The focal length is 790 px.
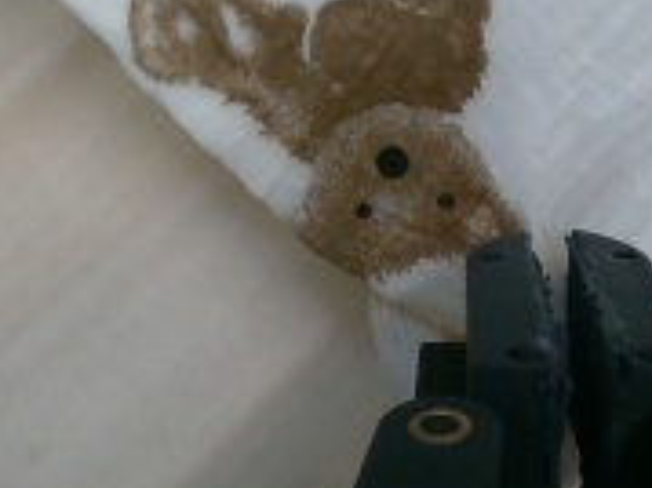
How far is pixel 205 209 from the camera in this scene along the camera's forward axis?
149 mm

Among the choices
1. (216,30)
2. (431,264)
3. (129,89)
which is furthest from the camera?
(129,89)

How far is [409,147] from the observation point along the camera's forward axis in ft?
0.388

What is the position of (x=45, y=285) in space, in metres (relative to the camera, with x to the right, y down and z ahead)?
(-0.047, 0.007, 0.148)

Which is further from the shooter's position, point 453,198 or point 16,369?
point 16,369

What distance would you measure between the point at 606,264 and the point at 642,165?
0.046 m

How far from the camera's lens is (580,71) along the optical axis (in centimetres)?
14.4

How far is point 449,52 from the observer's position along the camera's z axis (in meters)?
0.128

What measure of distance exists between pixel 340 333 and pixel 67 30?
0.081m

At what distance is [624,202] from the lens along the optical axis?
0.419 ft

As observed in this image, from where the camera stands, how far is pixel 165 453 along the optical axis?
0.446 feet

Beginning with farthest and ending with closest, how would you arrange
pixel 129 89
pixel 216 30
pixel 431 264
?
pixel 129 89 > pixel 216 30 > pixel 431 264

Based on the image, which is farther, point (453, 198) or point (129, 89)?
point (129, 89)

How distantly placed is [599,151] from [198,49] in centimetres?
6.9

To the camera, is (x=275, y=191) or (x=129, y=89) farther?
(x=129, y=89)

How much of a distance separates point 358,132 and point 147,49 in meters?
0.034

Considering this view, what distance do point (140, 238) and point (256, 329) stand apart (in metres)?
0.027

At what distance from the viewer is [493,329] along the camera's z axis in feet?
0.270

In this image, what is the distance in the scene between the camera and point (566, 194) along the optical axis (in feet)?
0.428

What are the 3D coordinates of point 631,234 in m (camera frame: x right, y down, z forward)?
(0.050, -0.002, 0.124)

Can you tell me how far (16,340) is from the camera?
14.5 cm

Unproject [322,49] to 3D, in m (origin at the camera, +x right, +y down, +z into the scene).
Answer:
(0.000, -0.032, 0.131)
